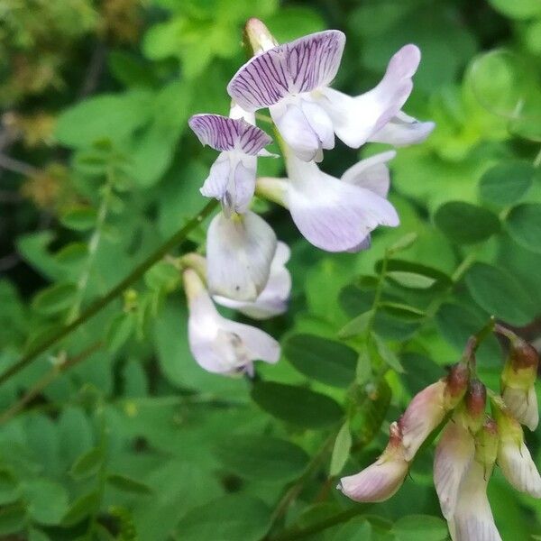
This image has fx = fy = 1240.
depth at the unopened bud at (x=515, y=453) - 0.161 metres.
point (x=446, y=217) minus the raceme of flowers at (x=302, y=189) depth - 0.030 metres.
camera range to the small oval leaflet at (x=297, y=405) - 0.191 metres.
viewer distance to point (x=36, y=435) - 0.233 metres.
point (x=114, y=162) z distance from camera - 0.235 metres.
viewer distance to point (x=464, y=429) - 0.162 metres.
